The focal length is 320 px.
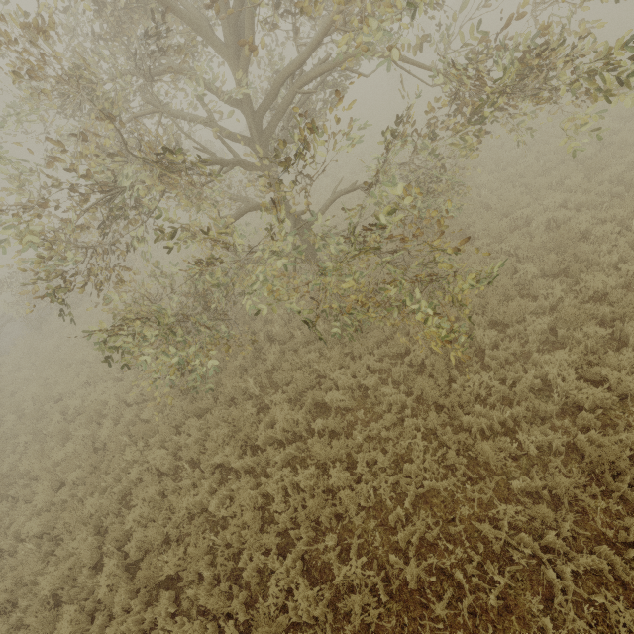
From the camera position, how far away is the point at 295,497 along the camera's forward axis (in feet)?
21.0

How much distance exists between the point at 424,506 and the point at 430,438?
126 cm

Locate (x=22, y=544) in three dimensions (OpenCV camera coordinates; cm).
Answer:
(-731, 564, 786)

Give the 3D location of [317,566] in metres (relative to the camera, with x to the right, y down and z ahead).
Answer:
(0.01, 4.38, 5.57)

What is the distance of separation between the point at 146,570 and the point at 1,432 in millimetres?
9075

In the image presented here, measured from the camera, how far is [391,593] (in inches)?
196

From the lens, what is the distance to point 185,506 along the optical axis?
674cm

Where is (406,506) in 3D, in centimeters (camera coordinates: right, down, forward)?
(155, 329, 550)

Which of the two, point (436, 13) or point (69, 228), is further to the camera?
point (436, 13)

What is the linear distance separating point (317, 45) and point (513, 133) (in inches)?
487

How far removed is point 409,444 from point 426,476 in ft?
2.86

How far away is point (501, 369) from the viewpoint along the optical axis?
21.8 feet

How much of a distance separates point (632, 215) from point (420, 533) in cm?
940

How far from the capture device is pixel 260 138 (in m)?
6.87

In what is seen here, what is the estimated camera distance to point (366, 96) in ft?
87.2

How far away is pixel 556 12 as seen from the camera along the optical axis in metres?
26.7

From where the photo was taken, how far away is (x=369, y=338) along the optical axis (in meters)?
8.52

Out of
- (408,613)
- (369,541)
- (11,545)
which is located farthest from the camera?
(11,545)

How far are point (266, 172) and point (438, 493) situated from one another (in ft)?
20.7

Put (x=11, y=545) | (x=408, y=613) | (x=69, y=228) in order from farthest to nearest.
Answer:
1. (x=11, y=545)
2. (x=69, y=228)
3. (x=408, y=613)

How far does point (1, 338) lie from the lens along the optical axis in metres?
16.7

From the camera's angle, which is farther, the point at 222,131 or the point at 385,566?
the point at 222,131
